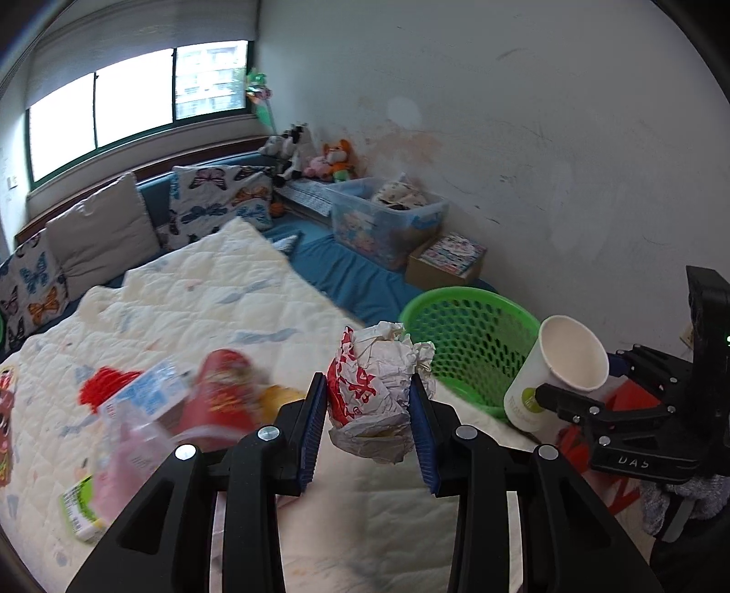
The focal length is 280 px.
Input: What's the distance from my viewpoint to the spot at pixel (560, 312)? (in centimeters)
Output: ~83.7 cm.
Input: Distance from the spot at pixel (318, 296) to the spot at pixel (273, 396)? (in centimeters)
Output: ~18.7 cm.
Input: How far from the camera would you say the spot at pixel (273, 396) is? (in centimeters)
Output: ~24.1 cm.
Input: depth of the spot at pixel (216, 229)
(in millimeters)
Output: ~1217 mm.
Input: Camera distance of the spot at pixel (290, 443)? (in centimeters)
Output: ~7.5 cm.
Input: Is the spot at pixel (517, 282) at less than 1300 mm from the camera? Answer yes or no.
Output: Yes.
